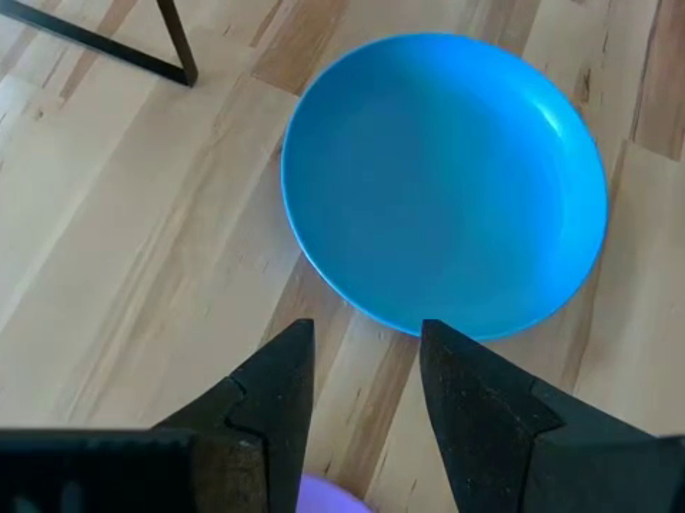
how far forward along the approach axis is the blue plate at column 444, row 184 relative to the finger tips
(Unit: centimetres)
Answer: 20.5 centimeters
Sideways move to line up with the blue plate, please. (Unit: centimetres)
Answer: Right 6.3 centimeters
